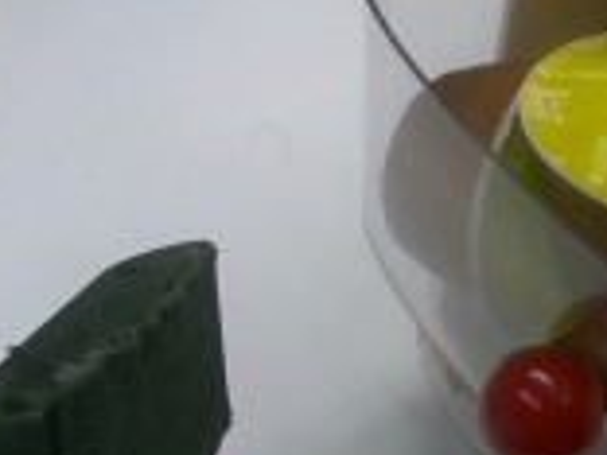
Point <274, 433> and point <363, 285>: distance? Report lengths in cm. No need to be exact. 6
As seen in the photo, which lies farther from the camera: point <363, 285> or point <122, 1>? point <122, 1>
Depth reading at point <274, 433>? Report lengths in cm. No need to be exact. 25
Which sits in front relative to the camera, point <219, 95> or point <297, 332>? point <297, 332>
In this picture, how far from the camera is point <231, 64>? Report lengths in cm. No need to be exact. 36
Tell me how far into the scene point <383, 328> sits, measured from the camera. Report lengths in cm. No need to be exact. 28
